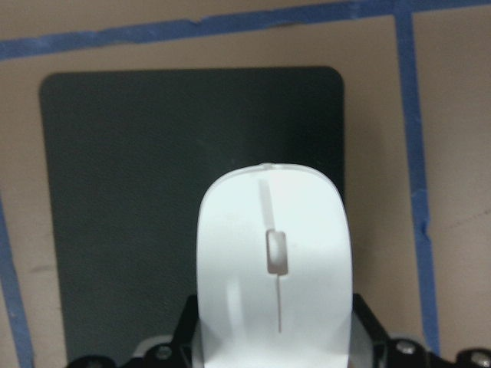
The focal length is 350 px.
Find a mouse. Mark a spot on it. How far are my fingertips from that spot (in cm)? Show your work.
Where the fingertips would meet: at (274, 314), depth ≈ 16.0 cm
Mouse: at (273, 248), depth ≈ 12.7 cm
Forward = object depth − fingertip depth = 12.7 − 16.0 = -3.3 cm
Right of the fingertips ≈ -0.2 cm
Down from the fingertips ≈ -3.6 cm
Straight-line distance = √(forward² + right² + down²) = √((-3.3)² + (-0.2)² + (-3.6)²) = 4.9 cm
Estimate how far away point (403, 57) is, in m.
0.198
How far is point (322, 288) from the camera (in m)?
0.128
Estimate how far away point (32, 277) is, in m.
0.202
